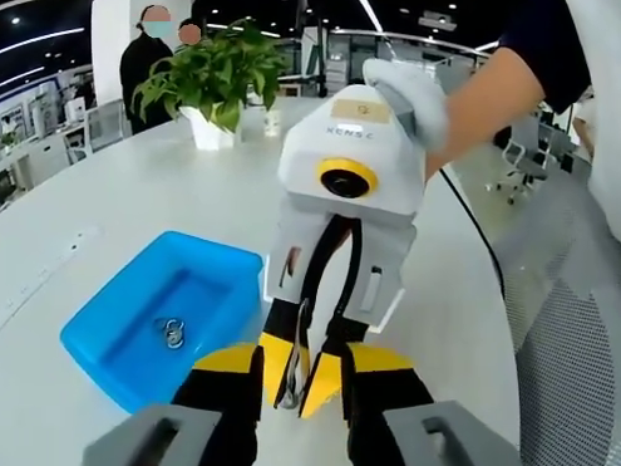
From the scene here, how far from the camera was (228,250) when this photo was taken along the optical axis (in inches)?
9.24

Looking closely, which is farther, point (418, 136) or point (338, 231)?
point (338, 231)

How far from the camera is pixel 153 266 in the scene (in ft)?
0.78

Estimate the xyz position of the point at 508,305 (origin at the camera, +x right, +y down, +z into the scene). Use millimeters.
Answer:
(251, 93, 257)

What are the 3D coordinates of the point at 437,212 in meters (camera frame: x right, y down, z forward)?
(0.210, -0.032, 0.404)

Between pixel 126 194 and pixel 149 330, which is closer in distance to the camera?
pixel 149 330

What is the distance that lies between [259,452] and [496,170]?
4263mm

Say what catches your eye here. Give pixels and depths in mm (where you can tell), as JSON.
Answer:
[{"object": "potted plant", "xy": [213, 74], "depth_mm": 468}, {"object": "mesh chair", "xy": [571, 352]}]

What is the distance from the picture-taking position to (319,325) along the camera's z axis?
23.2cm

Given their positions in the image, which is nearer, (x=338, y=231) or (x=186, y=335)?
(x=338, y=231)

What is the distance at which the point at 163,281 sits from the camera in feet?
0.83

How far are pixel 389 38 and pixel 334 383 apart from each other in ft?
21.30

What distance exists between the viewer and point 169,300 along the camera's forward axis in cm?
24.0

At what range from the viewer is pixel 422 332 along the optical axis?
223 mm

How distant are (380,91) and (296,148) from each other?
52 mm

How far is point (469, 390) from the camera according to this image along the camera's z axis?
167 mm

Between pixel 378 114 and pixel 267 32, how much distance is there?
6.03 metres

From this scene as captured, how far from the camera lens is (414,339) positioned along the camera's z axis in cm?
21.7
